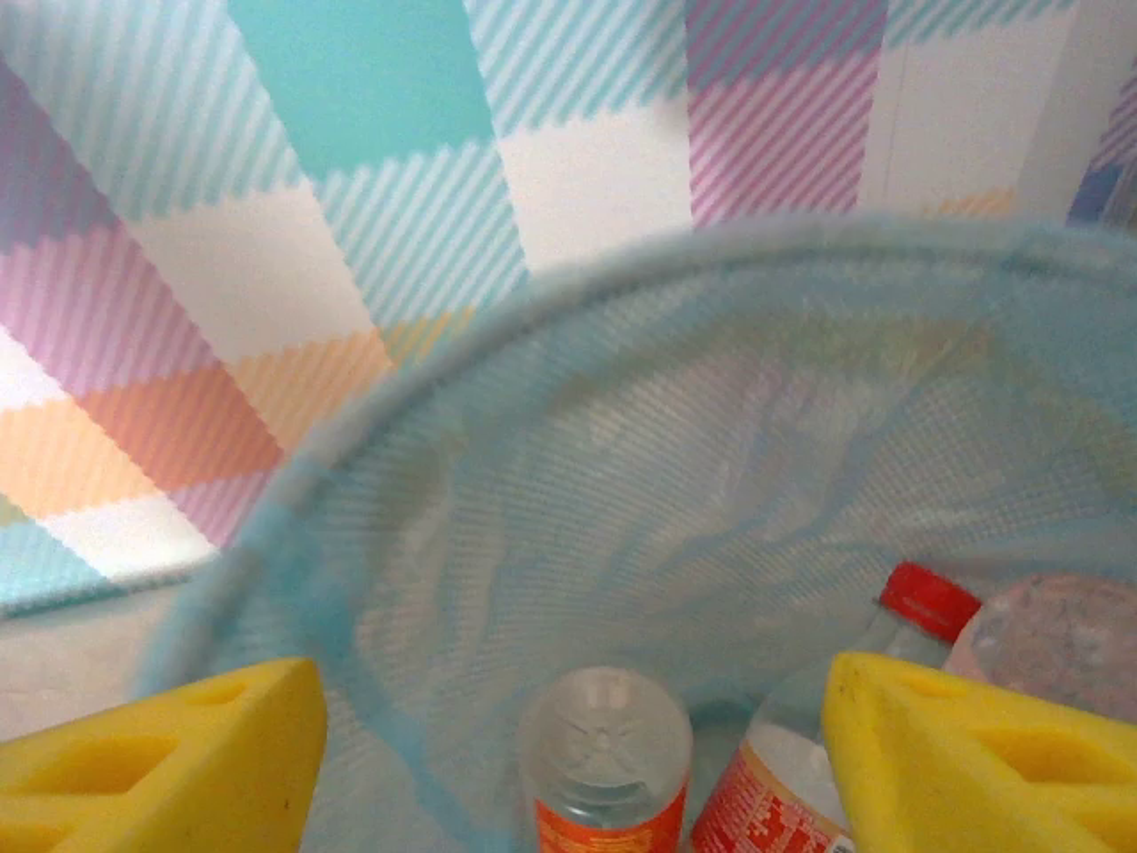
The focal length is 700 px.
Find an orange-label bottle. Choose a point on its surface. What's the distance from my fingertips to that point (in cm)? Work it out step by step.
Where the fingertips would meet: at (571, 692), depth ≈ 9.3 cm
Orange-label bottle: at (604, 747), depth ≈ 23.1 cm
Ahead = object depth - fingertip depth = 23.1 - 9.3 = 13.8 cm
Right of the fingertips ≈ 1.3 cm
Down from the fingertips ≈ 7.1 cm
Total distance = √(ahead² + right² + down²) = √(13.8² + 1.3² + 7.1²) = 15.6 cm
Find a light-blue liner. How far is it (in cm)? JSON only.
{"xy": [533, 464], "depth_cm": 20.0}
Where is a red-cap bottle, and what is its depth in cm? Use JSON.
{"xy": [928, 601], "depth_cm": 23.1}
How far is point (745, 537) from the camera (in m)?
0.257
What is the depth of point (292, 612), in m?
0.141
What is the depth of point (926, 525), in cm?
23.4
